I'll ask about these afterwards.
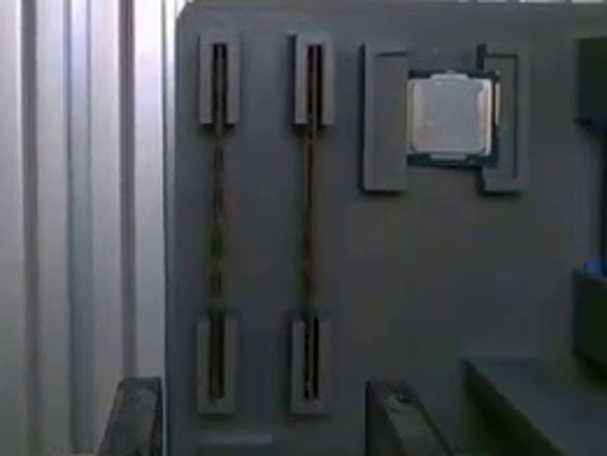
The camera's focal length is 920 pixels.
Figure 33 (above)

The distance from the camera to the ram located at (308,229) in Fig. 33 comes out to 367 millimetres.
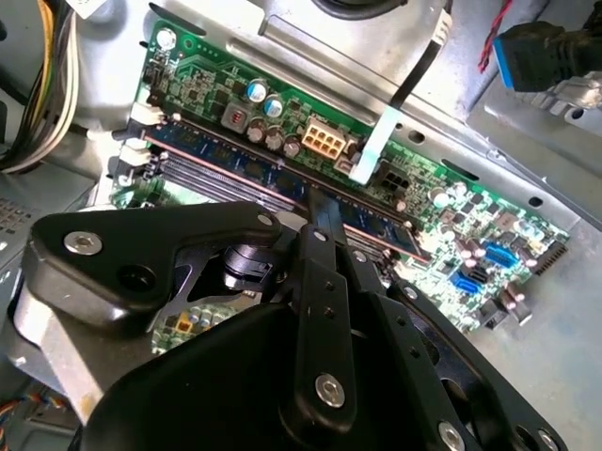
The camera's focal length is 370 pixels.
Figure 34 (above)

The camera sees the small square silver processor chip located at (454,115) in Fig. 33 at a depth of 362 millimetres.
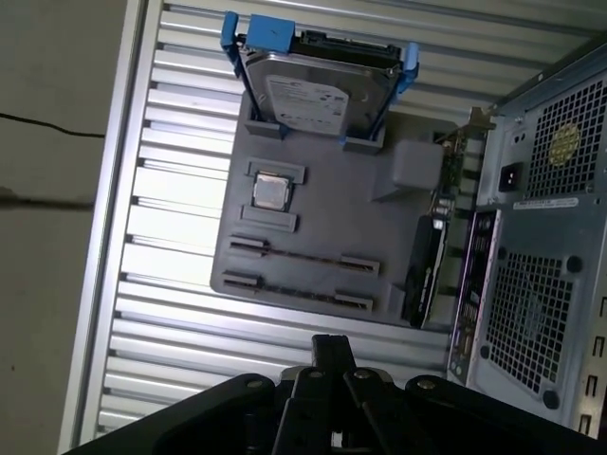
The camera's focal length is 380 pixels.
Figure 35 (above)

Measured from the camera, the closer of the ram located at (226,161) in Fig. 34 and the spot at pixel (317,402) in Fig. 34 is the spot at pixel (317,402) in Fig. 34.
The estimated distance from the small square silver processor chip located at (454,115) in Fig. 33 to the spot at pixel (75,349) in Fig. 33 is 178 millimetres.
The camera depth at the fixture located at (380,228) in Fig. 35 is 367 millimetres.
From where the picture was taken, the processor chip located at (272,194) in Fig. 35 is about 362 millimetres away.
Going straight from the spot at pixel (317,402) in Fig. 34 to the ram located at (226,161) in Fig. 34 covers 115 millimetres.
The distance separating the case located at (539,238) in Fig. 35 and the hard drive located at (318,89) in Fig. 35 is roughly 184 millimetres.
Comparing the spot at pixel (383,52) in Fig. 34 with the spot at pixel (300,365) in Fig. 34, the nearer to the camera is the spot at pixel (300,365) in Fig. 34.
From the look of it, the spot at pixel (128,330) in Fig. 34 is 66 millimetres from the camera.
